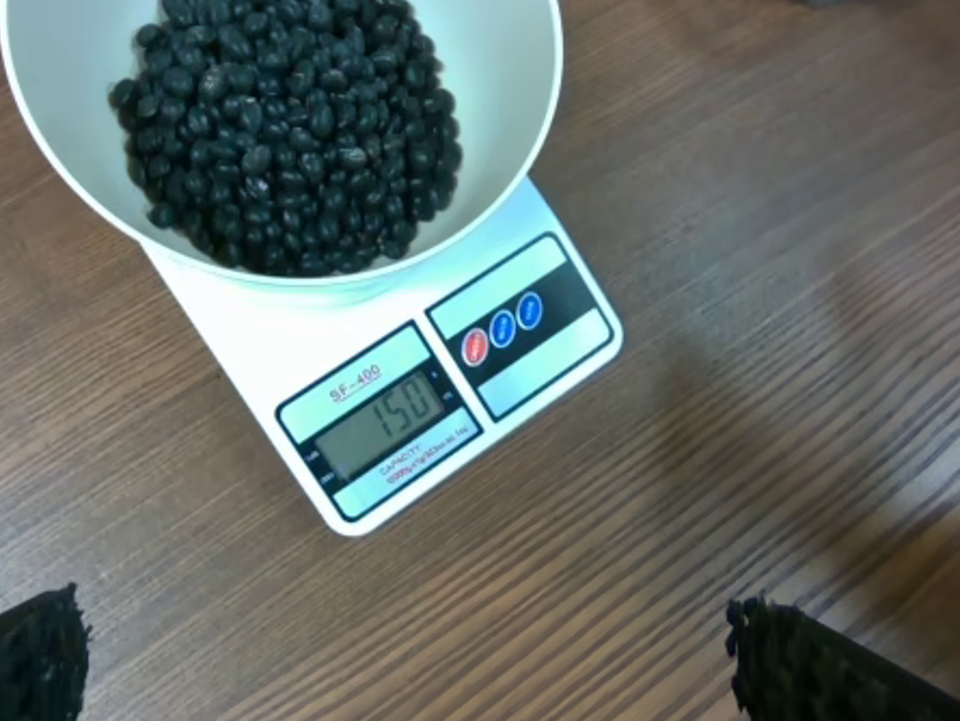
Question: How far would my fingertips travel in a straight line to get to the scale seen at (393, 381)? Answer in a sentence.
Answer: The scale lies roughly 19.3 centimetres from the fingertips.

Question: How far to go forward till I'm level with the white bowl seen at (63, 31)? Answer in a sentence.
Answer: Moving straight along its axis, the tool tip reaches the level of the white bowl after 17.9 centimetres.

Question: left/right + up/down from the tool axis to the white bowl
Answer in a sentence.
Answer: Centering the claw on the white bowl means moving it 11.7 centimetres to the left and 7.6 centimetres up.

